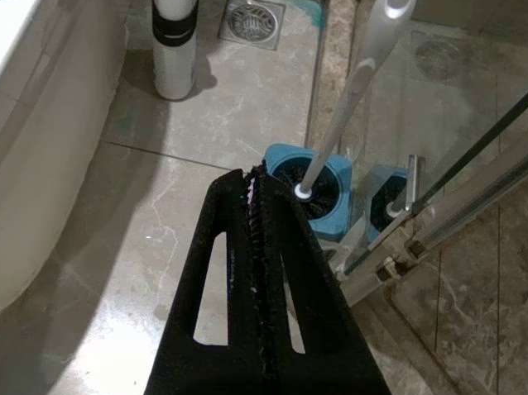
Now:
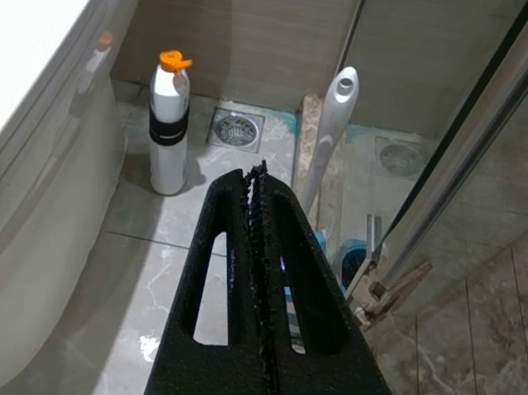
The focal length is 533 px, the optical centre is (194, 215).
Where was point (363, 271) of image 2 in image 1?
[399, 222]
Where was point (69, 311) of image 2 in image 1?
[67, 231]
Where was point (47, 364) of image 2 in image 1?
[46, 289]
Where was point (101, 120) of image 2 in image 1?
[96, 15]
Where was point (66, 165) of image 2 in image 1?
[55, 75]
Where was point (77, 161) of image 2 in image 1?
[68, 69]
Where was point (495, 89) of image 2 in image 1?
out of view
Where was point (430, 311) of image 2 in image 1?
[457, 237]
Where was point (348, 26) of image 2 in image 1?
out of view
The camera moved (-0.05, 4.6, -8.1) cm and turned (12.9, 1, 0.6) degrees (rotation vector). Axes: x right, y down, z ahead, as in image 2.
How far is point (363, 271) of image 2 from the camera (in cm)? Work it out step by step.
Same point in image 1: (399, 222)
Lens distortion: small
Corrected for the turn = (399, 222) rotated by (-12.9, -1, -0.6) degrees = (395, 342)
Disparity in y = 342 - 271 = 71 px
Pixels from centre = 342 - 215 = 127 px
Depth = (focal length * move down - pixels from centre * move ahead) / disparity = (533 * 4.6 - 127 * (-8.1)) / 71 = (2451.8 - (-1028.7)) / 71 = 3480.5 / 71 = 49.0 cm
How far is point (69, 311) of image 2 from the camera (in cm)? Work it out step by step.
Same point in image 1: (67, 231)
Lens distortion: small
Corrected for the turn = (67, 231) rotated by (-12.9, -1, -0.6) degrees = (53, 356)
Disparity in y = 356 - 311 = 45 px
Pixels from centre = 356 - 215 = 141 px
Depth = (focal length * move down - pixels from centre * move ahead) / disparity = (533 * 4.6 - 141 * (-8.1)) / 45 = (2451.8 - (-1142.1)) / 45 = 3593.9 / 45 = 79.9 cm
